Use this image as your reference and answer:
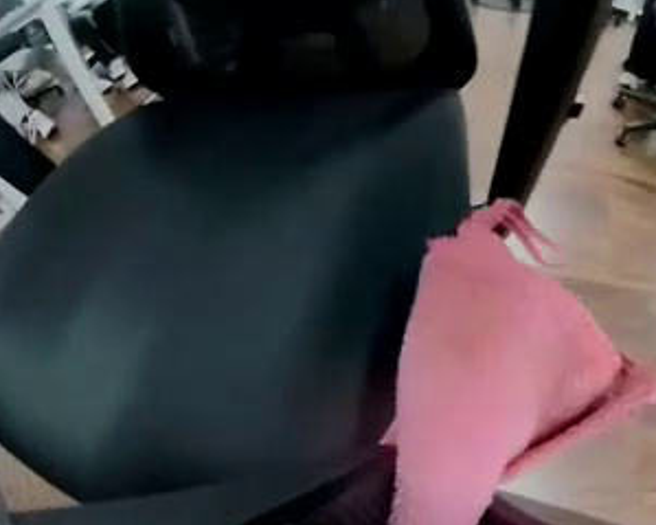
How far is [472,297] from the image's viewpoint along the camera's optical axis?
0.284ft

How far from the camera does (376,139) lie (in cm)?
26.6

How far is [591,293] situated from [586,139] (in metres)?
0.719

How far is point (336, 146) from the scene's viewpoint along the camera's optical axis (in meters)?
0.271

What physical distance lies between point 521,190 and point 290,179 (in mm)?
168

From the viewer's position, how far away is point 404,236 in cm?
19.2

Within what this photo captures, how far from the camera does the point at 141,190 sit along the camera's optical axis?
303 millimetres

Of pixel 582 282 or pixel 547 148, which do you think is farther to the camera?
pixel 582 282

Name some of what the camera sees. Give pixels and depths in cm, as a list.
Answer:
- pink cloth (492, 376): 7.1 cm

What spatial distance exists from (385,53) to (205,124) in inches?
8.22

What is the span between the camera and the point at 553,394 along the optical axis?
0.212ft

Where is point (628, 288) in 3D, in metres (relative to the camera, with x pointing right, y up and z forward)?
(0.742, -0.053, 0.601)

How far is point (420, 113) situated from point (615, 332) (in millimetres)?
694

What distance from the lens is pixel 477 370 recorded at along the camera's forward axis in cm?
7.3

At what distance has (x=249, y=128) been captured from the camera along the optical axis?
1.080ft

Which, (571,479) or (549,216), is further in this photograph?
(549,216)

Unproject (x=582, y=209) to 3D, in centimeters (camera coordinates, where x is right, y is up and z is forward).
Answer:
(72.9, 17.6, 77.7)

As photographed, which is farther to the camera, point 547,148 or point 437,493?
point 547,148
